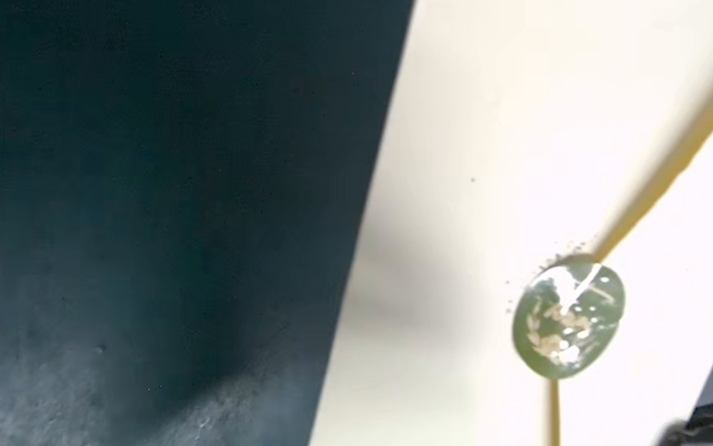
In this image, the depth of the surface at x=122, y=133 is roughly 6.7 in.
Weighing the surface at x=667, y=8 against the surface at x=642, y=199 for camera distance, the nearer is the surface at x=667, y=8.
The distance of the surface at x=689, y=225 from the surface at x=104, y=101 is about 6.7 in.
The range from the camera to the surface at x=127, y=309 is 7.0 in.
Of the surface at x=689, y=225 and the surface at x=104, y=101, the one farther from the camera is the surface at x=104, y=101.
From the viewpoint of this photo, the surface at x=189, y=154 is 7.3 in away.
